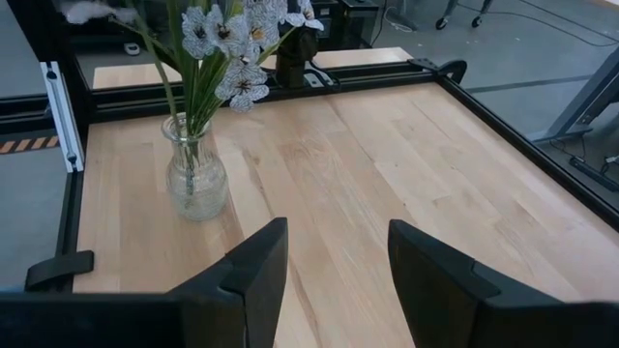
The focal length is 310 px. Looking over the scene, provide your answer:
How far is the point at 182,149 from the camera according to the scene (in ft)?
1.08

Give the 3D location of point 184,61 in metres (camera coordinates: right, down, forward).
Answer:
(-0.104, -0.094, 0.257)

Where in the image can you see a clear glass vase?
(196, 181)

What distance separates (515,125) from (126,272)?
257.8 cm

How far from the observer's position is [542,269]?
1.358 feet

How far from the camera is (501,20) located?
151.83 inches

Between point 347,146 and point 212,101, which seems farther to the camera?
point 347,146

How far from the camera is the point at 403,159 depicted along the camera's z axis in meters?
0.54

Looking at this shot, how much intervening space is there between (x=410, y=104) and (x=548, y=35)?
4280 millimetres

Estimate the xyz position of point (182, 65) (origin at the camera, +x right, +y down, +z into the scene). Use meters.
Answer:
(-0.108, -0.093, 0.261)

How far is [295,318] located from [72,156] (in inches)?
14.90

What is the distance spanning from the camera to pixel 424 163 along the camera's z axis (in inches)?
20.98

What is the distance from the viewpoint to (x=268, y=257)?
0.242 feet

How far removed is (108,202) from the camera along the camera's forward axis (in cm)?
40.4

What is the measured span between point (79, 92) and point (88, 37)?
2.22 meters

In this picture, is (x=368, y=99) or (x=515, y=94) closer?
(x=368, y=99)

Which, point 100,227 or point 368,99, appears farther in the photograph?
point 368,99

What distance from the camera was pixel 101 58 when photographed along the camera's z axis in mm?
2141
